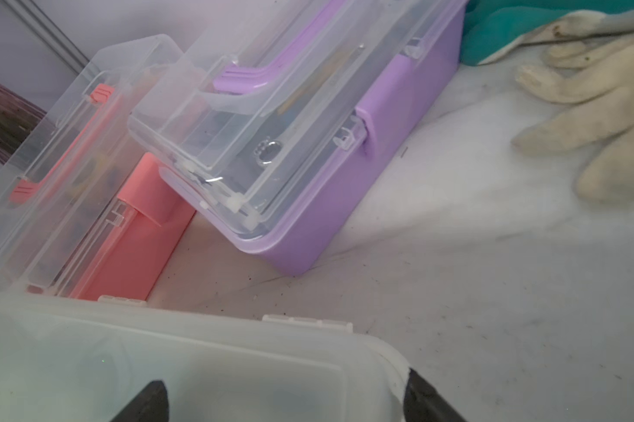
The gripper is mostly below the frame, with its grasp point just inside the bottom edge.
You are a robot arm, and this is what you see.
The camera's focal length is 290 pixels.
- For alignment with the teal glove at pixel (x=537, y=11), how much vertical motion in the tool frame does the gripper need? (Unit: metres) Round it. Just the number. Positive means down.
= -0.13
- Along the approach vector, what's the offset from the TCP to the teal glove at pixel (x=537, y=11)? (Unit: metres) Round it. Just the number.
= 0.22
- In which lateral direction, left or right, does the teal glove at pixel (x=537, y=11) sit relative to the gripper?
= right
